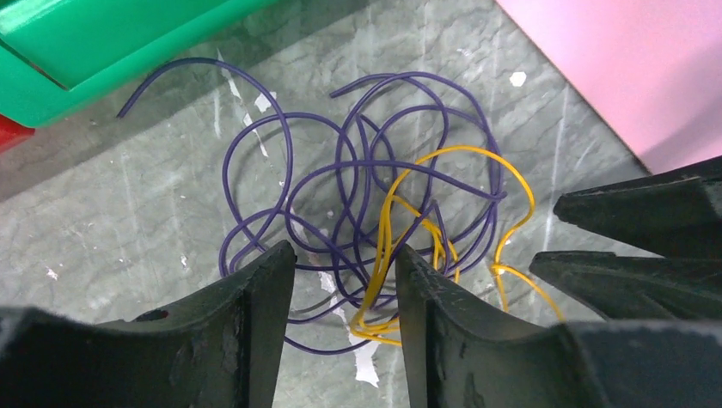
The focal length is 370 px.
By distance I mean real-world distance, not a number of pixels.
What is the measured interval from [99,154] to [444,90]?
0.453 feet

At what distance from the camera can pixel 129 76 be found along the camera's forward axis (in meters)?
0.103

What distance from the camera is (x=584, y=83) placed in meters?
0.176

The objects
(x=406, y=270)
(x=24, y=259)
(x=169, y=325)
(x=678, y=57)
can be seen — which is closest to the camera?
(x=169, y=325)

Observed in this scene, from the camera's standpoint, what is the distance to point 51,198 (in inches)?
5.26

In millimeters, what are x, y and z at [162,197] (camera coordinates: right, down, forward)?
(-77, -2, 143)

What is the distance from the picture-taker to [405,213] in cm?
17.1

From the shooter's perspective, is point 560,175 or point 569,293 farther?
point 560,175

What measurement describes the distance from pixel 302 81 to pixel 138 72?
58 millimetres

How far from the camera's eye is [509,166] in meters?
0.176

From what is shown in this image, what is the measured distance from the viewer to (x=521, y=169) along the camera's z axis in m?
0.181

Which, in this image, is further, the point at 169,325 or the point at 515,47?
the point at 515,47

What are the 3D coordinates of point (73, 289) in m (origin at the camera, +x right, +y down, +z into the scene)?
(-0.113, 0.033, 0.143)

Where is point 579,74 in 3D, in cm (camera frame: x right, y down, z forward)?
(10.3, -6.1, 17.4)

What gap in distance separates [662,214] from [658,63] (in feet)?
0.295

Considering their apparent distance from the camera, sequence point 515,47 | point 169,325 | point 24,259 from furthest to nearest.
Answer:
point 515,47, point 24,259, point 169,325

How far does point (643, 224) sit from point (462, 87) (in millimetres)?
94

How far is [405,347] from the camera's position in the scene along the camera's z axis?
4.57 inches

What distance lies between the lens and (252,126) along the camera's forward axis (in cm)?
14.5

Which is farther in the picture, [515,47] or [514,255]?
[514,255]

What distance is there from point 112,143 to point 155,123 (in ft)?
0.055

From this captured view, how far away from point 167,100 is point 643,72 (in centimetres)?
21.8

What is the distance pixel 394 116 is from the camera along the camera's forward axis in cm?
15.8
